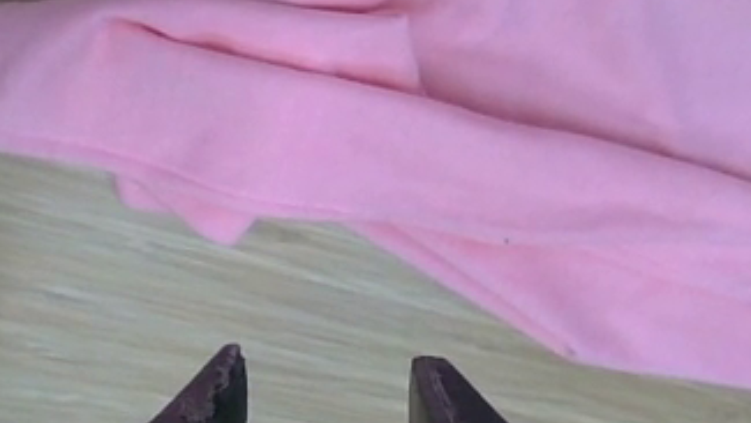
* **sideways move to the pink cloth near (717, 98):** Right by 0.13m.
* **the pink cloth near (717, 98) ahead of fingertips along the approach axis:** 0.17m.
